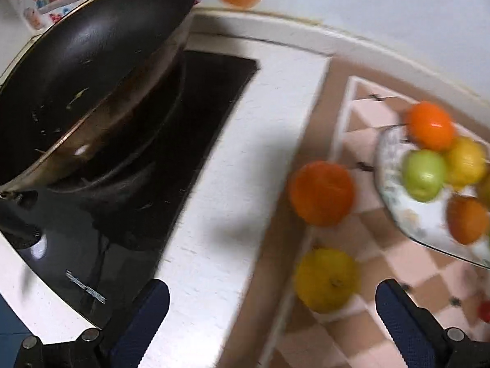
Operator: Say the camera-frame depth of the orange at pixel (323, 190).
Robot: 21.1 cm
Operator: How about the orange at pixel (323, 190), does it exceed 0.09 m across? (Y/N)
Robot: N
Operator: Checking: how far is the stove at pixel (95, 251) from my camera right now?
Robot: 23.4 cm
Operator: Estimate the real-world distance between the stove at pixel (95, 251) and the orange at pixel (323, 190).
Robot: 25.5 cm
